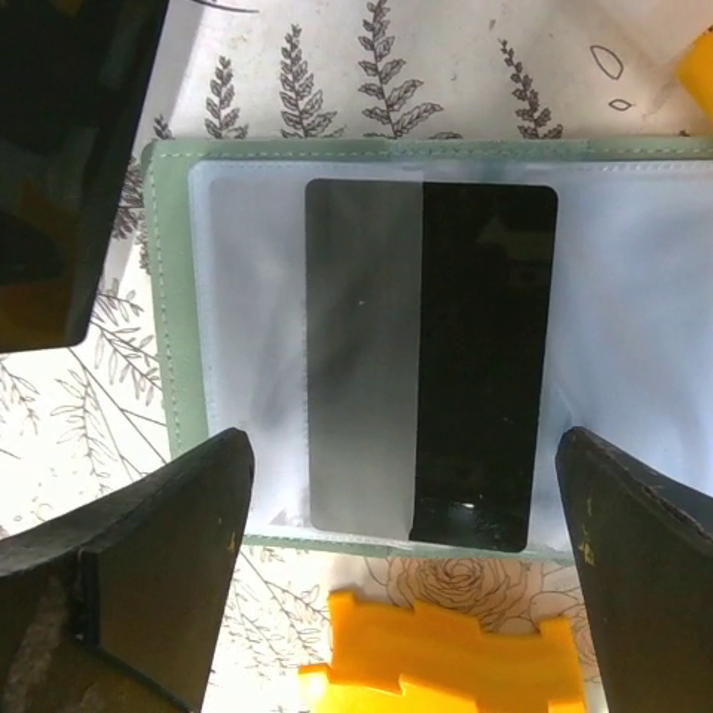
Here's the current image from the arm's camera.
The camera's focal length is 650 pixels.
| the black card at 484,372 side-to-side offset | right: 0.019 m |
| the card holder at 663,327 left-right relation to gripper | right |
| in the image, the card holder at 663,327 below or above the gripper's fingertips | above |
